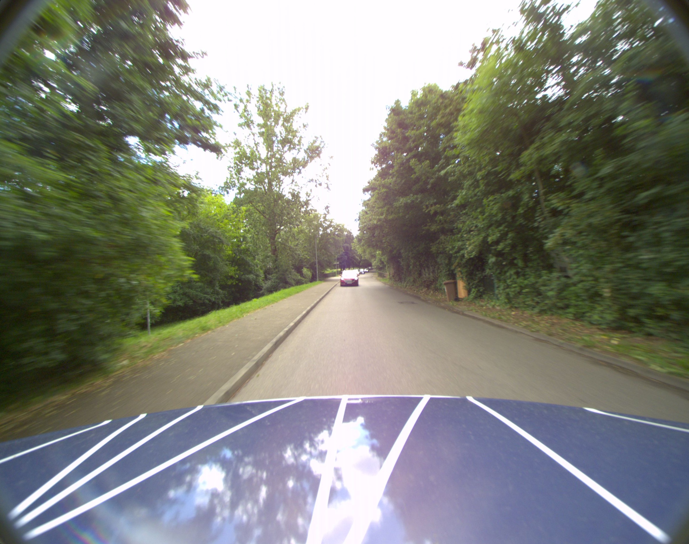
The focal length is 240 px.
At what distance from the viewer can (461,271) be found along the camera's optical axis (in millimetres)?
9671

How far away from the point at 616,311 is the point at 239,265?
38.1m

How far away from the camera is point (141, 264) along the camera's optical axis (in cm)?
297

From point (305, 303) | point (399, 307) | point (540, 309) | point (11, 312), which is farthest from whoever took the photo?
point (305, 303)

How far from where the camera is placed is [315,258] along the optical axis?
113 feet

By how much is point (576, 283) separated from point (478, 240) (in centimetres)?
257

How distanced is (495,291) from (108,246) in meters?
9.50

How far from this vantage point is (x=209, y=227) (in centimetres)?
2803

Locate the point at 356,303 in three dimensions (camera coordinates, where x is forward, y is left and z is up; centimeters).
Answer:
(1231, -55, -147)

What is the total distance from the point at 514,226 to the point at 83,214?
8344 millimetres

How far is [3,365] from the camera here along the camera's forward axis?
3192 mm

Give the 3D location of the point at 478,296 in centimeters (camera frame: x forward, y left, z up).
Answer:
(929, -509, -85)

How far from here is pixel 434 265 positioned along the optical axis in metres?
13.6

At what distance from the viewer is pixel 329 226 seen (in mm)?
38426

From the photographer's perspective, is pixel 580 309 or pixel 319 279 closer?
pixel 580 309

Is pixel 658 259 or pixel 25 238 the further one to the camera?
pixel 658 259

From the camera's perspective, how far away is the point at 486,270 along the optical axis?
8.65 m

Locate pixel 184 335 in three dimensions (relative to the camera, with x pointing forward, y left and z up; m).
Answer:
(6.30, 4.22, -1.58)

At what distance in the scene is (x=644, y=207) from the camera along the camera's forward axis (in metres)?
3.60

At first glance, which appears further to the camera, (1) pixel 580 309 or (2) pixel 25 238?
(1) pixel 580 309

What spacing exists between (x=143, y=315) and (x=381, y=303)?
29.6ft

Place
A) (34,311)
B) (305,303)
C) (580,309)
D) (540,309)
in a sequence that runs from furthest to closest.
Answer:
(305,303) → (540,309) → (580,309) → (34,311)

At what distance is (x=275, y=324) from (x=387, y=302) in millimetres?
6567
